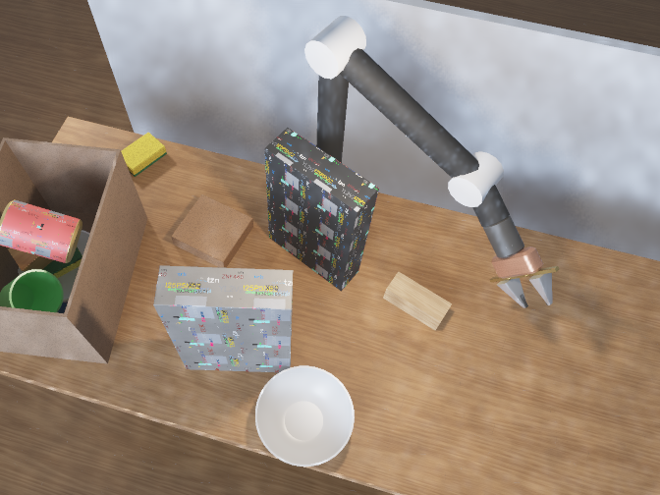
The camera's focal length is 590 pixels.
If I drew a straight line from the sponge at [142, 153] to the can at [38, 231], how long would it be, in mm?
365
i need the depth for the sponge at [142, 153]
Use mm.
1192
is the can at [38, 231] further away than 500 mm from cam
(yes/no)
Yes
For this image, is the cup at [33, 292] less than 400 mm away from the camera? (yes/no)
No
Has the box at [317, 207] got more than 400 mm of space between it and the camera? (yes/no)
Yes
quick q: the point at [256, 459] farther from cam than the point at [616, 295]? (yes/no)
Yes
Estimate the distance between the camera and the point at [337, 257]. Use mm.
1008
